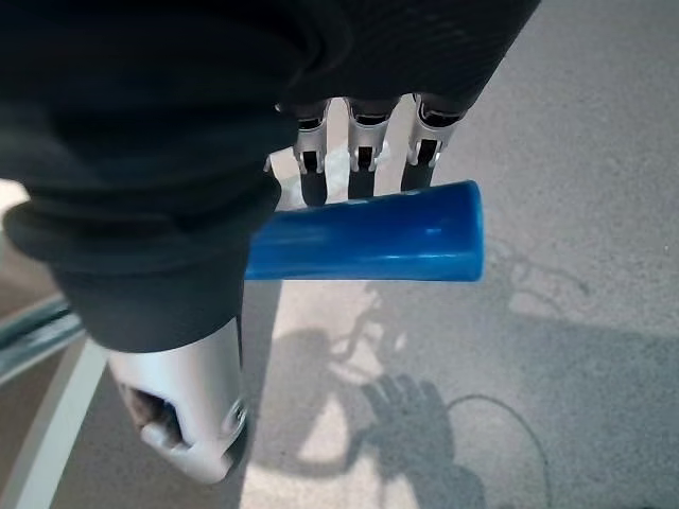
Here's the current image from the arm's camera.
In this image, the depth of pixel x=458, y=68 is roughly 7.9 cm.
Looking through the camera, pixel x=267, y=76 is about 6.1 cm away.
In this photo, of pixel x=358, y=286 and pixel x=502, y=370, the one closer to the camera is pixel x=502, y=370.
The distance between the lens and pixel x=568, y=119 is 53.8 cm.
